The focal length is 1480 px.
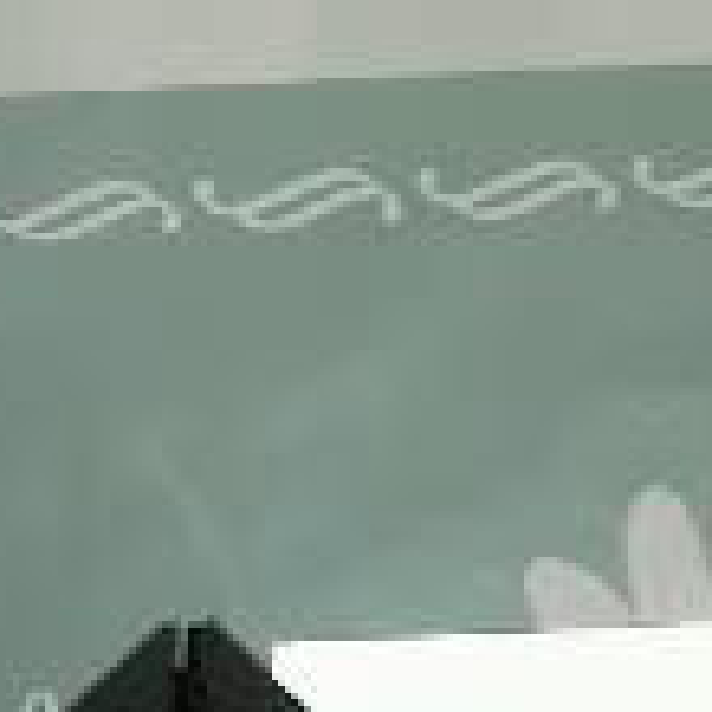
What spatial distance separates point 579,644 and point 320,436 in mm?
77

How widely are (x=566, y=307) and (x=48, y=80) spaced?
10.5cm

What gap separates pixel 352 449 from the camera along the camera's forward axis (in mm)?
281

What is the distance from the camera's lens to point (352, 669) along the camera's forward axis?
11.90 inches

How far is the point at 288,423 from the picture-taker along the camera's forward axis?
275 mm

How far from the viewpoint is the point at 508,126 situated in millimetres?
266

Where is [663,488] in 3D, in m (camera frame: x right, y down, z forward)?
(0.061, 0.026, 0.305)

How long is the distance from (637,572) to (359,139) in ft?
0.37

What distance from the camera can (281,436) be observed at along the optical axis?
276mm

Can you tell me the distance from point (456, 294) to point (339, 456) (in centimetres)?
3.7

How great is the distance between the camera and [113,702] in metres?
0.16

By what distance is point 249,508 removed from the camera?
11.05 inches

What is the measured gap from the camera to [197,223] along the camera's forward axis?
256 millimetres

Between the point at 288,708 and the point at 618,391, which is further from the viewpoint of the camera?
the point at 618,391

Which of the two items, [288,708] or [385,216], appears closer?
[288,708]

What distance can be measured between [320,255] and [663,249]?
0.07m

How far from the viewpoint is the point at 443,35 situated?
0.26m

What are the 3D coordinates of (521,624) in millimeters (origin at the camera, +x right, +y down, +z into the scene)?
(33, 55, 307)

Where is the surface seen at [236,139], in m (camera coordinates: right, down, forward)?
(-0.020, -0.037, 0.253)

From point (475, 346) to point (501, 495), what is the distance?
0.107 ft
